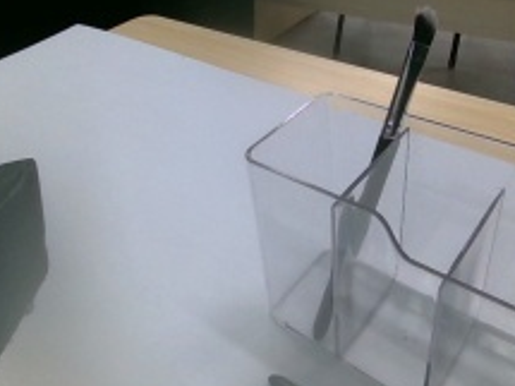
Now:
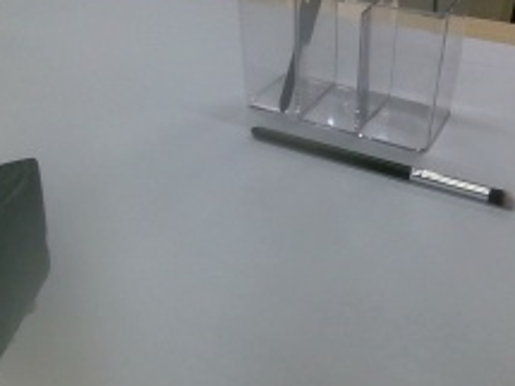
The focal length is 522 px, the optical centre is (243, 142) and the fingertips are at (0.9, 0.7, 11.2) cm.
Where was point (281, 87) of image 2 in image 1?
[319, 293]
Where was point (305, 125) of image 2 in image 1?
[346, 370]
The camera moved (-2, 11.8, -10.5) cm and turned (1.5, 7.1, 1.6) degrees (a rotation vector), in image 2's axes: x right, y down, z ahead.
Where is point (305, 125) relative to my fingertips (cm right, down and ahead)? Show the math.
Same point in image 1: (346, 370)
Lens distortion: small
Corrected for the turn = (346, 370) rotated by (-1.5, -7.1, -1.6) degrees = (287, 380)
Disparity in y = 380 - 125 = 255 px
Pixels from centre = 380 - 142 = 238 px
Depth = (focal length · move down - pixels from centre · move ahead) / disparity = (522 · 11.8 - 238 · (-10.5)) / 255 = (6159.6 - (-2499)) / 255 = 8658.6 / 255 = 34.0 cm
Right of the camera = (x - centre x) · depth / focal length = (305 - 243) · 34.0 / 522 = 4.0 cm
Down from the camera = (y - centre y) · depth / focal length = (125 - 142) · 34.0 / 522 = -1.1 cm
From the fingertips = (right, down, depth) - fingertips = (4.0, -1.1, 34.0) - (0.9, 0.7, 11.2) = (3.1, -1.8, 22.8) cm
Between the fingers? no
